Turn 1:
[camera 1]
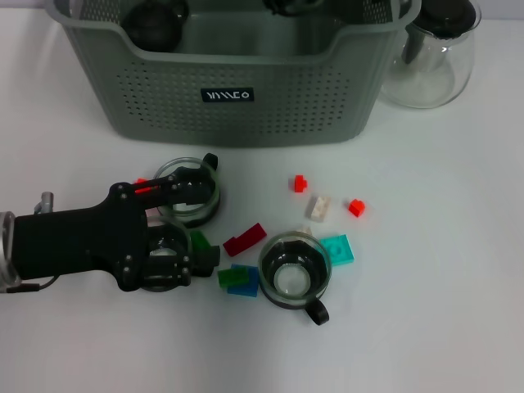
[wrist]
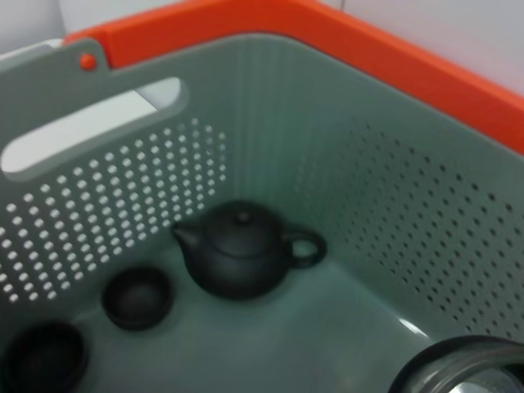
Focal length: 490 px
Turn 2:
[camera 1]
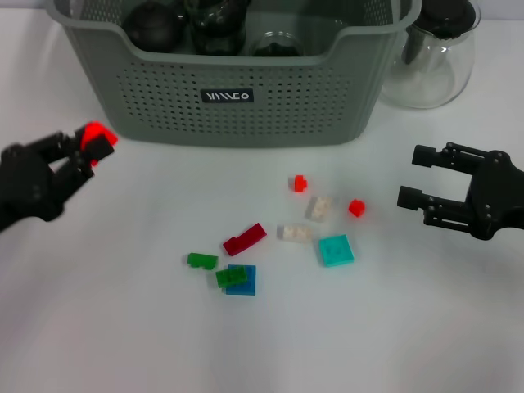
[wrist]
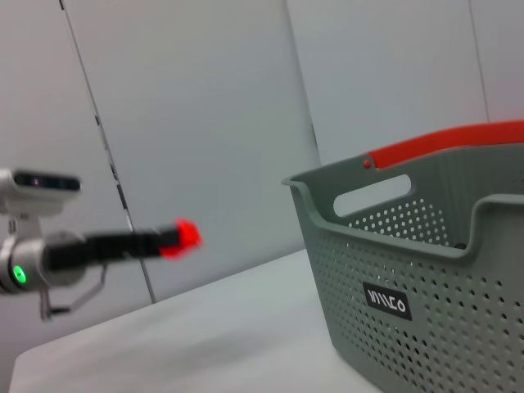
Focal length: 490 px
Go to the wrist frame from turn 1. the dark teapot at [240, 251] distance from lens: 35.1 centimetres
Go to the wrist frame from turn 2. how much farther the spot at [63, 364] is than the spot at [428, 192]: 9.6 centimetres
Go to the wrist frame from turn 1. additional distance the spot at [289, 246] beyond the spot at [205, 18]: 10.2 centimetres
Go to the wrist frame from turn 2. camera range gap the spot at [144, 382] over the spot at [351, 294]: 14.5 centimetres
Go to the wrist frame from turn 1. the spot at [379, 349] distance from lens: 35.1 centimetres
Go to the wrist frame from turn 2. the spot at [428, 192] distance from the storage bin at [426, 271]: 29.3 centimetres
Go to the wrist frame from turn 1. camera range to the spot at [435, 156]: 27.6 centimetres
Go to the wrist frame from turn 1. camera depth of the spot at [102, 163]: 29.2 centimetres
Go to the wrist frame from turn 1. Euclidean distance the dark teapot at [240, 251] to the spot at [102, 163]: 11.4 centimetres
